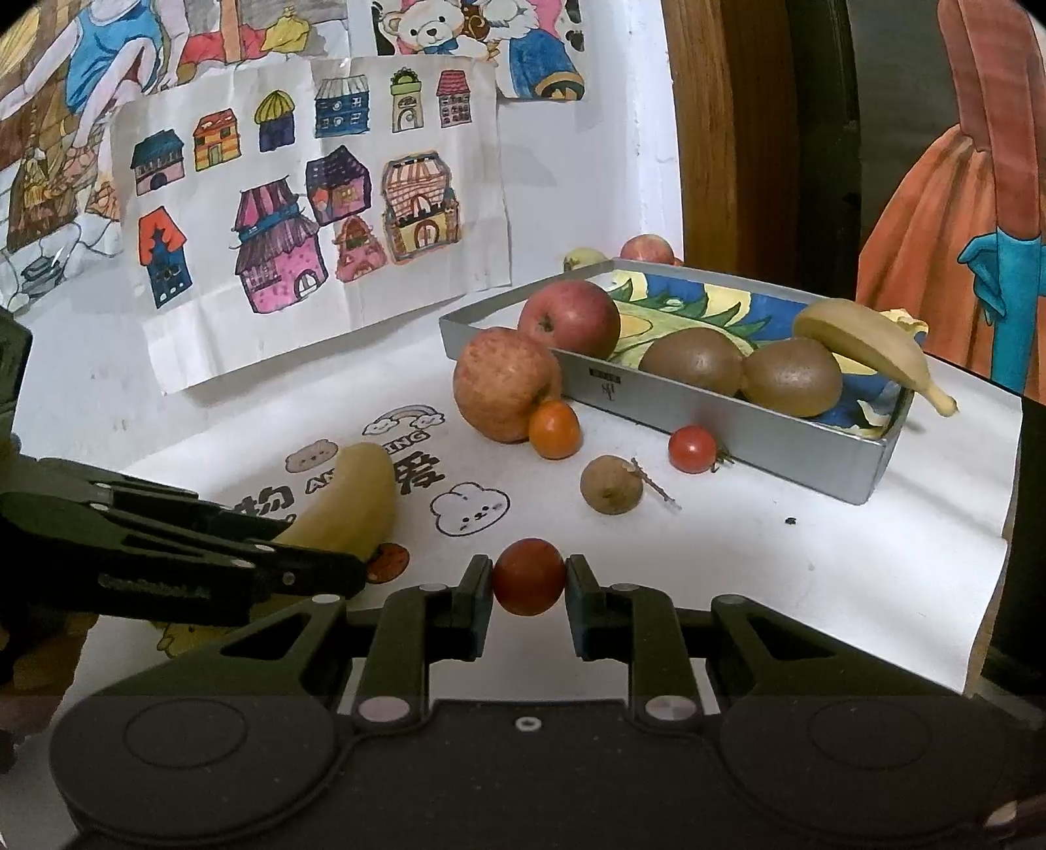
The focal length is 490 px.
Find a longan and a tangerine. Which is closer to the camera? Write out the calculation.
Longan: at (612, 484), depth ≈ 22.0 cm
Tangerine: at (554, 429), depth ≈ 26.4 cm
Comparison: 22.0 < 26.4
Closer to the camera: longan
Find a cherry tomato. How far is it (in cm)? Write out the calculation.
Position in the image: (528, 576)
Edge pixels: (524, 538), (532, 616)
Apparent size = sqrt((532 - 524)^2 + (616 - 538)^2) = 78 px
Actual size ≈ 2.3 cm
Distance = focal length * actual size / apparent size = 490 * 2.3 / 78 = 14.4 cm
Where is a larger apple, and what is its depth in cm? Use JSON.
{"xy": [505, 385], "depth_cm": 26.2}
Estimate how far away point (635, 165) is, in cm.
55.5
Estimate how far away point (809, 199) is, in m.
0.575
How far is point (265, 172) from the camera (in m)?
0.315
